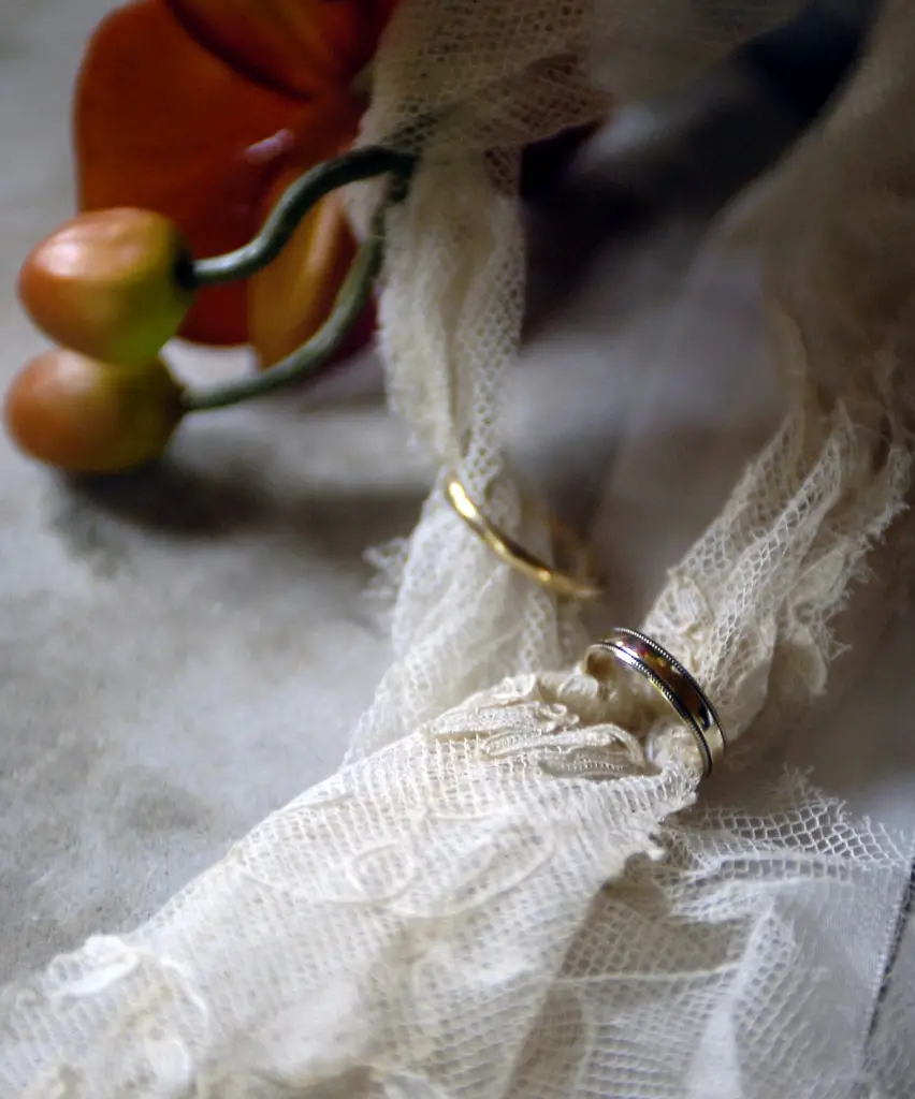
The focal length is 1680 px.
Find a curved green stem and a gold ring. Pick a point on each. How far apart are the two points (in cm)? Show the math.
Curved green stem: pixel (295, 211), depth ≈ 18.3 cm
Gold ring: pixel (521, 554), depth ≈ 17.7 cm
Difference in the image plane ≈ 4.5 cm
Depth difference = 18.3 - 17.7 = 0.6 cm
Distance = √(difference in the image plane² + depth difference²) = √(4.5² + 0.6²) = 4.5 cm
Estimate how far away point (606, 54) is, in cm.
17.0
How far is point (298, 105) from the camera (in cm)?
20.9
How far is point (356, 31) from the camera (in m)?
0.197
